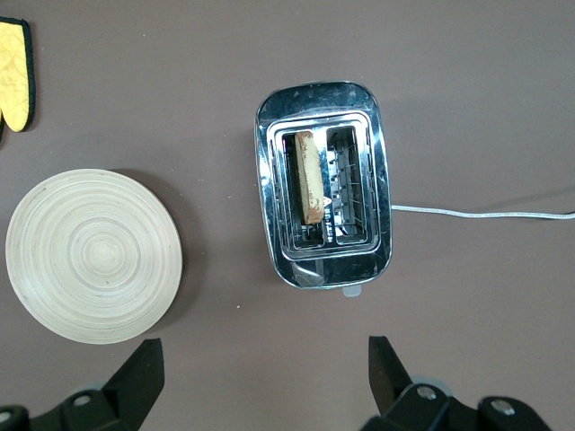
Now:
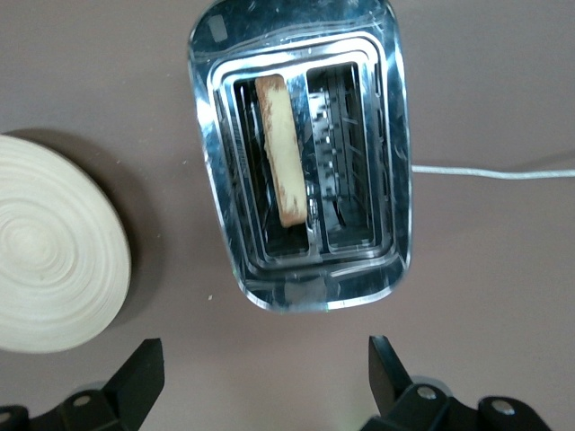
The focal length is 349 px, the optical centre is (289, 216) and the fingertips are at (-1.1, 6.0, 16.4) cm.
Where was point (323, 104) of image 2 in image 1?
[333, 158]
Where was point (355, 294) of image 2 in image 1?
[354, 278]
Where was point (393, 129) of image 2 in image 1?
[377, 165]
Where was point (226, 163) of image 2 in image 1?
[273, 183]
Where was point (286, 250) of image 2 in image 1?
[307, 245]
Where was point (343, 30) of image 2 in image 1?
[347, 108]
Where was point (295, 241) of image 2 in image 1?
[314, 240]
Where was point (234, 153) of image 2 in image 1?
[278, 178]
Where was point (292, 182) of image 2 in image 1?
[316, 189]
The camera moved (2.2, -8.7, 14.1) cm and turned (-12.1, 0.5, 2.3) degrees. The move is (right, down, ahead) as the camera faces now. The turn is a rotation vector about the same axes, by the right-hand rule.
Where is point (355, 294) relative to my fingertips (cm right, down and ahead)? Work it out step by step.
In image 1: (354, 278)
Lens distortion: small
Without the rotation = (354, 278) rotated by (12.1, -0.5, -2.3) degrees = (351, 201)
Shift in y = 201 - 294 = -93 px
Pixels from centre = 201 - 216 = -15 px
Depth = (focal length · move down - pixels from centre · move ahead) / shift = (349 · (-8.7) - (-15) · 14.1) / (-93) = (-3036.3 - (-211.5)) / (-93) = -2824.8 / (-93) = 30.4 cm
Right of the camera = (x - centre x) · depth / focal length = (355 - 289) · 30.4 / 349 = 5.7 cm
Down from the camera = (y - centre y) · depth / focal length = (294 - 216) · 30.4 / 349 = 6.8 cm
Offset = (right, down, depth) - fingertips = (5.7, 6.8, 30.4) - (-1.1, 6.0, 16.4) = (6.8, 0.8, 14.0) cm
Would closing now pinch that exact spot? no
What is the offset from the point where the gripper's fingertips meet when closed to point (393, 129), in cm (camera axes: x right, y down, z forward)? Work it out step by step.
In image 1: (377, 165)
Lens distortion: small
Without the rotation = (377, 165) rotated by (12.1, -0.5, -2.3) degrees = (375, 83)
Shift in y = 83 - 129 = -46 px
Pixels from centre = 83 - 216 = -133 px
Depth = (focal length · move down - pixels from centre · move ahead) / shift = (349 · (-8.7) - (-133) · 14.1) / (-46) = (-3036.3 - (-1875.3)) / (-46) = -1161 / (-46) = 25.2 cm
Right of the camera = (x - centre x) · depth / focal length = (393 - 289) · 25.2 / 349 = 7.5 cm
Down from the camera = (y - centre y) · depth / focal length = (129 - 216) · 25.2 / 349 = -6.3 cm
Offset = (right, down, depth) - fingertips = (7.5, -6.3, 25.2) - (-1.1, 6.0, 16.4) = (8.6, -12.3, 8.8) cm
Would closing now pinch that exact spot? no
